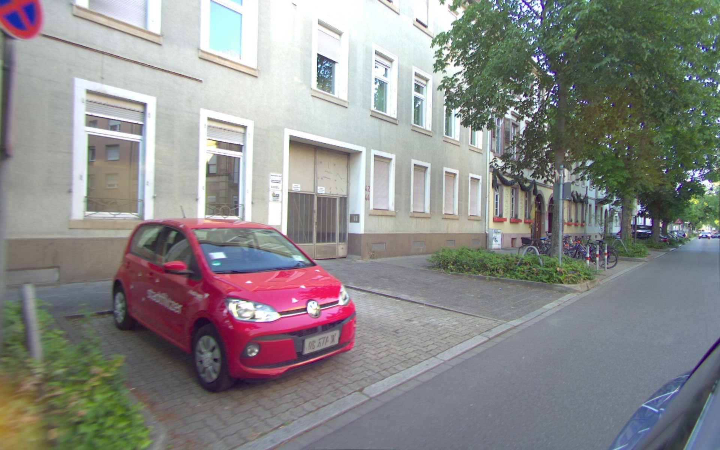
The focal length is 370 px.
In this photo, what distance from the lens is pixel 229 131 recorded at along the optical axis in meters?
9.63

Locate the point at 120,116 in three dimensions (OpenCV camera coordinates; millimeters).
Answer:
(-4961, -2116, 7859)

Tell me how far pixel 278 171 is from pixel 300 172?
55.3 inches

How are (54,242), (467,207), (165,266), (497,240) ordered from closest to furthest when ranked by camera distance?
(165,266), (54,242), (467,207), (497,240)

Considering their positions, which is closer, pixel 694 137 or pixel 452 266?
pixel 452 266

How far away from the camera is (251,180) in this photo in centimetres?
993

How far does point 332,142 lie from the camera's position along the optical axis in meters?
11.9

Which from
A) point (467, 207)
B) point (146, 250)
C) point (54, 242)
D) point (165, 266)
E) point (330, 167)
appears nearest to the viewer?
point (165, 266)

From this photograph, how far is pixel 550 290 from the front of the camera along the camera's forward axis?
8.69m

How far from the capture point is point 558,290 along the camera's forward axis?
8.83m

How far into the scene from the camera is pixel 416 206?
15.7 m

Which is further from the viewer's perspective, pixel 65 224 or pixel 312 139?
pixel 312 139

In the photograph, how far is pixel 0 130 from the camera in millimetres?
6434

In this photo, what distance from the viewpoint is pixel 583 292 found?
874 centimetres

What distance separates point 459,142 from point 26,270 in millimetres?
16240

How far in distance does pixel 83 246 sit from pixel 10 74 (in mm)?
5909

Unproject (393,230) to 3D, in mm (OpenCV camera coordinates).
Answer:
(1479, 379, 14298)

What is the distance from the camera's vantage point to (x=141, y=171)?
819 centimetres

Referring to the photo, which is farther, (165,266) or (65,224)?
(65,224)

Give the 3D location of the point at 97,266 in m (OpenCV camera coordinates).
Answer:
(-5.14, 0.88, 7.42)

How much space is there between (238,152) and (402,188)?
6.95 meters

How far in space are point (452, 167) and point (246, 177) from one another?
35.0ft

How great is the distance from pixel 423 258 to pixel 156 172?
918 cm
